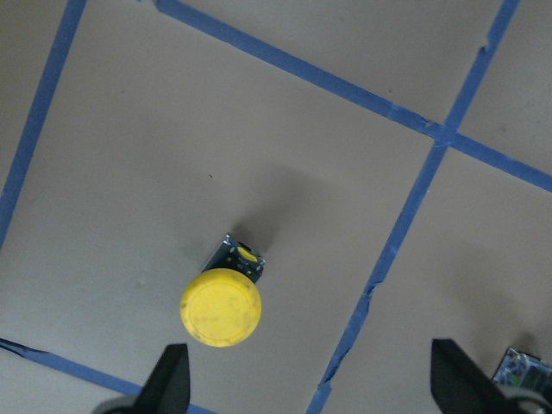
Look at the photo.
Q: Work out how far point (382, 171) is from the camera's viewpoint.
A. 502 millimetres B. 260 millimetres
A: B
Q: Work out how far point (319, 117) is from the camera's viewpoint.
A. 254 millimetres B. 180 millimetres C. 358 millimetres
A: A
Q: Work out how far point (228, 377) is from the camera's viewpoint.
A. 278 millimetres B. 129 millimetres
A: A
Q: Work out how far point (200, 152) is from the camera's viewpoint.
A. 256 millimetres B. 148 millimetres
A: A
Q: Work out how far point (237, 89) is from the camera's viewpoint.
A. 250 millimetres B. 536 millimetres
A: A
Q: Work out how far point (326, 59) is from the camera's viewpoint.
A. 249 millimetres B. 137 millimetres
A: A
